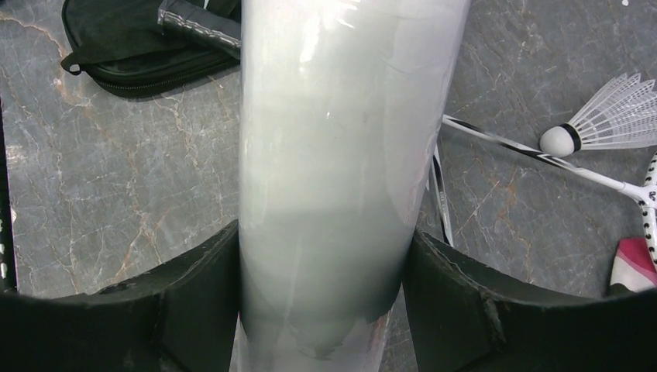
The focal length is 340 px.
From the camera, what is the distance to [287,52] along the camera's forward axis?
0.265 ft

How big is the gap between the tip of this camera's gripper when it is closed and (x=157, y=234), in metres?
0.176

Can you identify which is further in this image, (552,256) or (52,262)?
(552,256)

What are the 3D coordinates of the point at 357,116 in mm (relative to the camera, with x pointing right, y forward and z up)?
(8, 82, 17)

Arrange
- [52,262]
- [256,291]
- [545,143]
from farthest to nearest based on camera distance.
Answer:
[545,143], [52,262], [256,291]

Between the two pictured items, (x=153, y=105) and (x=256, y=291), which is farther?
(x=153, y=105)

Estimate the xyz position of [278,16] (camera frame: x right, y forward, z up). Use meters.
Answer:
(-0.012, 0.080, 0.041)

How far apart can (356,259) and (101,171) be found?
252 millimetres

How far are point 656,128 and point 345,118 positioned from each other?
0.990 ft

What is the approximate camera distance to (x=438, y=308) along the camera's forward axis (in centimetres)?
9.3

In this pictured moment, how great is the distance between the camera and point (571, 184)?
0.972 feet

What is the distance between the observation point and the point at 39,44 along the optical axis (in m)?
0.267

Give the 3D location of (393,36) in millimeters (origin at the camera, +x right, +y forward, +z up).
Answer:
(15, 76, 35)

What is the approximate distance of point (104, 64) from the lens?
0.244 m

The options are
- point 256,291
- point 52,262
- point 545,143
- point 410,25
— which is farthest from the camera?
point 545,143

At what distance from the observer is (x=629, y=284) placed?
0.905 ft

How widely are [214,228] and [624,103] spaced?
0.335 meters

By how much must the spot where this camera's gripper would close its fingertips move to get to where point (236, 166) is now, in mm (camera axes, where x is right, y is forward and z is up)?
(-72, 123, 34)

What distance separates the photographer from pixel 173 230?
26.5 centimetres

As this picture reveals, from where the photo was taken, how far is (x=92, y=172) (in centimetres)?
26.3

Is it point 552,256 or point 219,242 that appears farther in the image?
point 552,256

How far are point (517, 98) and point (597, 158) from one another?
9.2cm

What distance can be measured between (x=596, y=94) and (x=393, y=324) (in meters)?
0.259

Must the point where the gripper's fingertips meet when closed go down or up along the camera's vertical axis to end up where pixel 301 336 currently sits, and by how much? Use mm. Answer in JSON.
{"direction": "down", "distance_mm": 31}

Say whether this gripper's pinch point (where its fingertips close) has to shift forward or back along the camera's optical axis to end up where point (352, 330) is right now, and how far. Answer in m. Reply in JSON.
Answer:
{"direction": "back", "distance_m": 0.041}

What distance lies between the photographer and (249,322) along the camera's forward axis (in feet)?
0.382

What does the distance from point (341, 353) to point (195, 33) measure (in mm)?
245
